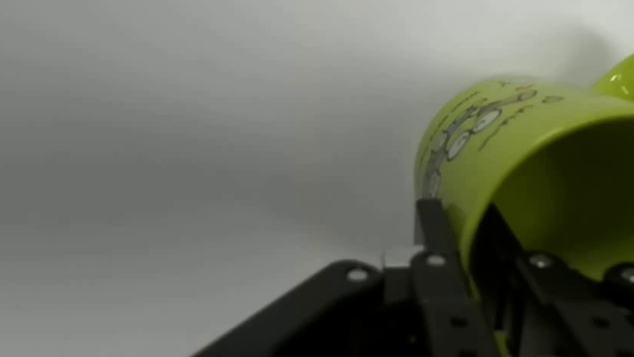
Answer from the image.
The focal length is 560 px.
1. Point (606, 83) or point (60, 326), which one's closer?
point (606, 83)
2. i need the depth for point (248, 209)
In centimetres, please. Digits only.
24.0
3. Not the pixel distance, the real one: how far is point (338, 225) from the cup at (618, 189), in centimetres? Digits only.
11.1
4. Distance of the cup at (618, 189) from the lens, in centimetres? Digits only.
19.3
5. For this image, is the camera closer to point (132, 319) or not, when compared with point (446, 323)? Yes or no?
No
6. What depth would a depth sensor at the camera report for point (186, 282), in centimetres? Digits only.
25.0
